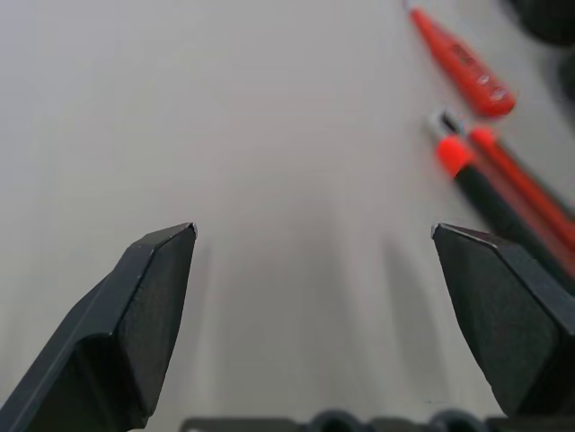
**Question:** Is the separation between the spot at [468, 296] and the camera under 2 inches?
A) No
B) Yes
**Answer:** A

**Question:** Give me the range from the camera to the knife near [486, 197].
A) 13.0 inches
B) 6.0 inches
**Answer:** B

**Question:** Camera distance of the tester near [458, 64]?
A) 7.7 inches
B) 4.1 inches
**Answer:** A

